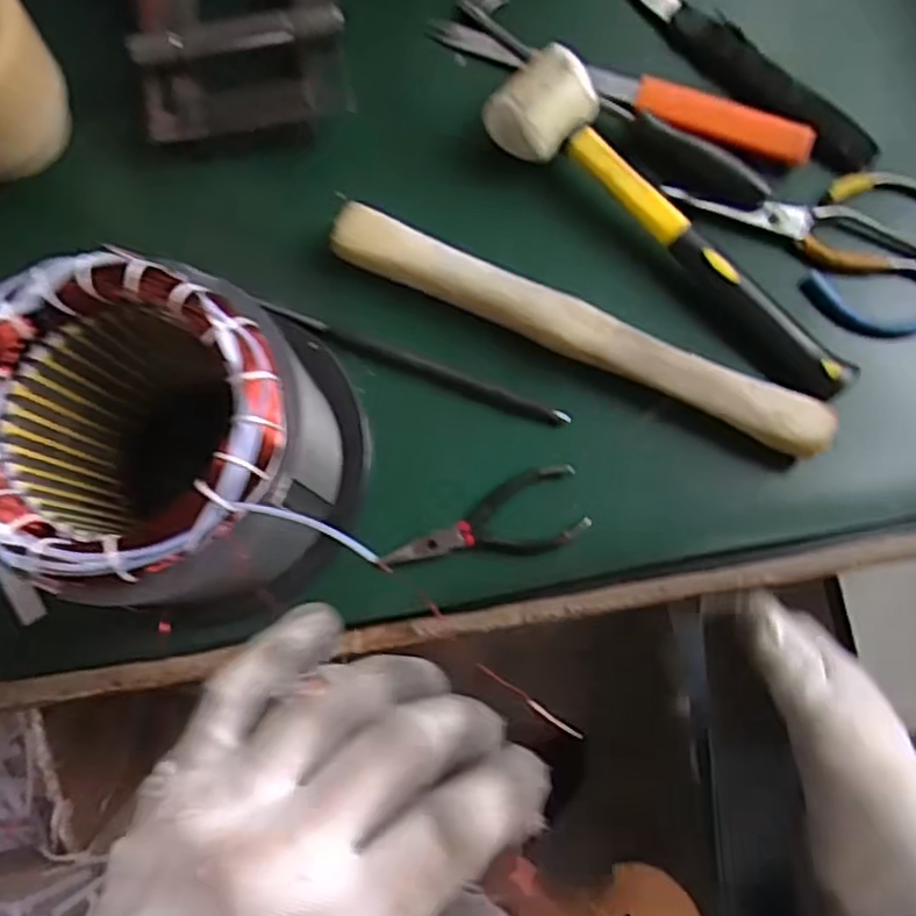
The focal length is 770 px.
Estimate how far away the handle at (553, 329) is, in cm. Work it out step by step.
Opposite edges: (333, 224), (833, 440)
Actual span across the view: about 33.7 cm
Span in pixels = sqrt((833 - 333)^2 + (440 - 224)^2) = 545 px
Depth = focal length * actual span / span in pixels = 770 * 33.7 / 545 = 47.6 cm
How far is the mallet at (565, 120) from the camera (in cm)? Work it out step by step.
Opposite edges: (512, 75), (833, 398)
Actual span across the view: about 28.7 cm
Span in pixels = sqrt((833 - 512)^2 + (398 - 75)^2) = 455 px
Depth = focal length * actual span / span in pixels = 770 * 28.7 / 455 = 48.6 cm
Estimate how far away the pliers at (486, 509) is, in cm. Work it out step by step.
Opposite edges: (381, 561), (591, 521)
Actual span across the view: about 13.0 cm
Span in pixels = sqrt((591 - 381)^2 + (561 - 521)^2) = 214 px
Depth = focal length * actual span / span in pixels = 770 * 13.0 / 214 = 46.8 cm
